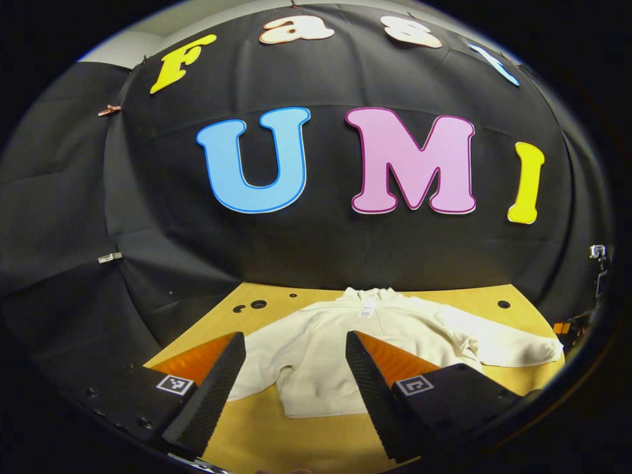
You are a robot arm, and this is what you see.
Q1. What's the distance between the surface at 405,124 and the surface at 206,185 in millimetres? Number only.
A1. 598

Q2. Say which is more distant from the camera: the surface at 322,184 or the cream sweatshirt seen at 330,356.
A2. surface at 322,184

Q3. How far is the surface at 388,272 from me, looking through this camera in millimetres? Number only.
A3. 627

Q4. Can you tell how far the surface at 286,298 is from the camera in millimetres? Number only.
A4. 676

Q5. is the surface at 405,124 more distant from the lens than the surface at 205,184
Answer yes or no.
A5. No.

Q6. Camera distance of the surface at 206,185 in millimetres? Number only.
A6. 572

Q7. At what distance from the camera does the surface at 149,303 appear in millimetres? Number only.
A7. 596

